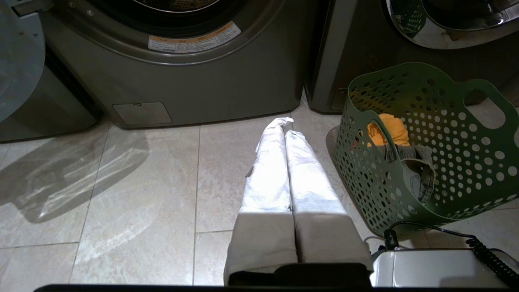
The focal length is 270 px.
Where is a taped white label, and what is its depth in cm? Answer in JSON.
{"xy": [199, 44], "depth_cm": 70.1}
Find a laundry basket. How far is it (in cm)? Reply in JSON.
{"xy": [410, 90], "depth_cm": 74.7}
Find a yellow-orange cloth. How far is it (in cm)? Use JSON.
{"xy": [393, 124], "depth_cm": 79.5}
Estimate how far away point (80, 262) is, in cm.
73.0
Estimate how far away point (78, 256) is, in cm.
73.8
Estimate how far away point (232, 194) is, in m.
0.832
